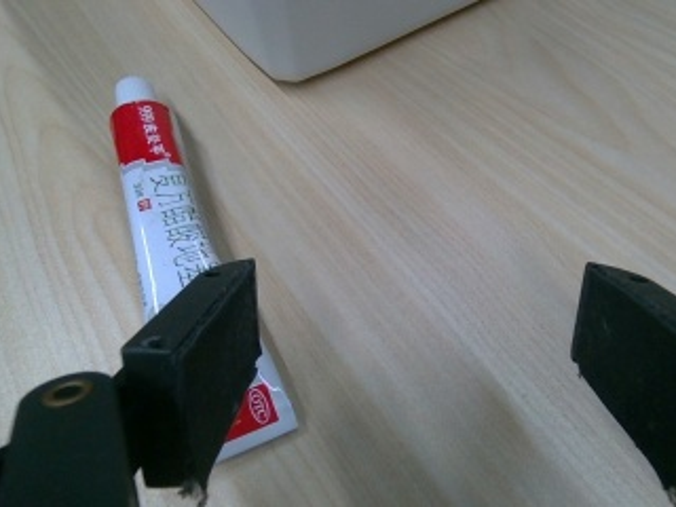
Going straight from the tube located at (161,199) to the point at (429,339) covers 9.0 cm.
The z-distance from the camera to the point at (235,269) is 9.1 cm.
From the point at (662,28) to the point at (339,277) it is 19.4 cm.
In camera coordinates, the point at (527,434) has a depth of 11.9 cm.
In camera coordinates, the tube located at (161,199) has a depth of 14.1 cm.
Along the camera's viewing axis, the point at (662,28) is 20.0 cm out.
